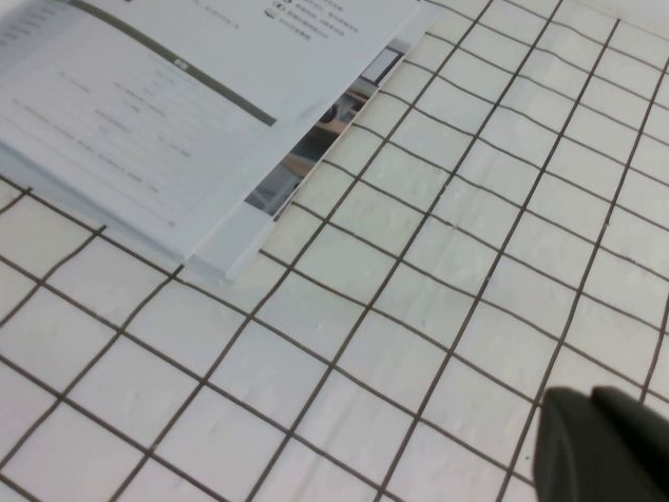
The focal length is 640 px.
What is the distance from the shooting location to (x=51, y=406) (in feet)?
0.923

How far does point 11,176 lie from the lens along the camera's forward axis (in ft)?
1.126

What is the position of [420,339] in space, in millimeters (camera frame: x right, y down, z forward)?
(44, 45, 323)

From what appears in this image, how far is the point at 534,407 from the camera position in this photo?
1.020ft

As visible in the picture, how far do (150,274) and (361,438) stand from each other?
13.2cm

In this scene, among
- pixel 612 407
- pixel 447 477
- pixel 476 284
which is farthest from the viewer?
pixel 476 284

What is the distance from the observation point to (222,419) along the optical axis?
288mm

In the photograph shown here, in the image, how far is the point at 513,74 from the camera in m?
0.449

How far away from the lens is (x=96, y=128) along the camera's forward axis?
0.357 m

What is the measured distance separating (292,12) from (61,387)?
286 millimetres

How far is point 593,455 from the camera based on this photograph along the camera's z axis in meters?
0.091

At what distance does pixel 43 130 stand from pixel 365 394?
0.734 ft

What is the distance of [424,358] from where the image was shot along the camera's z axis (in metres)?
0.318

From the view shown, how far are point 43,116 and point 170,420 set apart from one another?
18.7 centimetres

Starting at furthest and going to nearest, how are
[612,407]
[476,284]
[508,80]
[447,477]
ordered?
[508,80] → [476,284] → [447,477] → [612,407]

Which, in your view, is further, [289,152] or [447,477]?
[289,152]

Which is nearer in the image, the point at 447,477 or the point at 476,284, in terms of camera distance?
the point at 447,477

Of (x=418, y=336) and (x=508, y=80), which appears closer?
(x=418, y=336)

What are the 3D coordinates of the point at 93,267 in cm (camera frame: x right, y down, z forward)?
(-12.0, 0.8, 32.1)

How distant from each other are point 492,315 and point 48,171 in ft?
0.806

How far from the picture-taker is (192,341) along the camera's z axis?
0.306 metres

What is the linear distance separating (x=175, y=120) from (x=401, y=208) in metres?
0.139

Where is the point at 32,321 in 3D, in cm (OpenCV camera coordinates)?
(-14.2, 3.3, 30.1)
